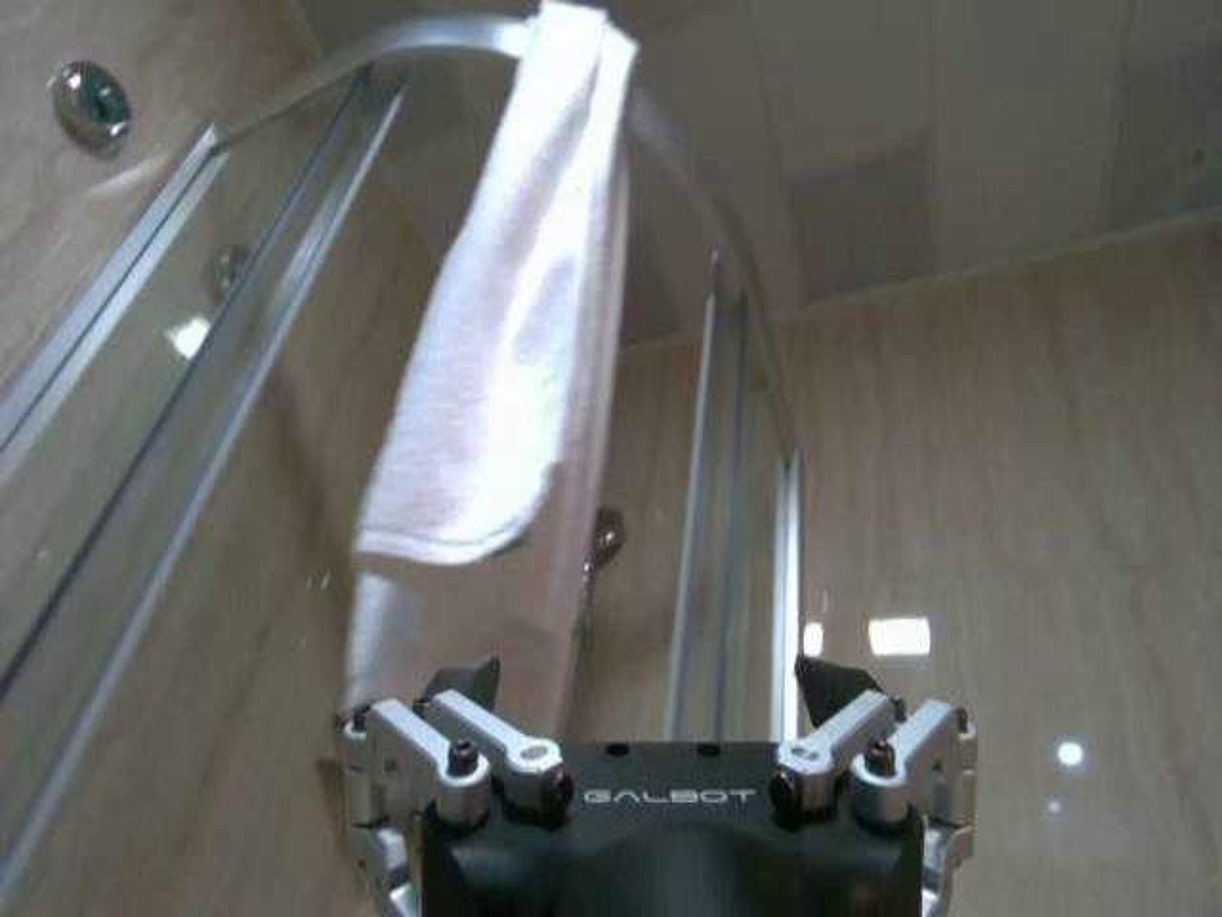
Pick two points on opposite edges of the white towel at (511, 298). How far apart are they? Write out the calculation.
Actual size ≈ 16.1 cm
Endpoints: (440, 275), (610, 331)
Size in pixels = sqrt((610 - 440)^2 + (331 - 275)^2) = 179 px
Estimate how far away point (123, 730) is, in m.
0.88
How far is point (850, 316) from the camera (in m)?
1.47
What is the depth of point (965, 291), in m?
1.38
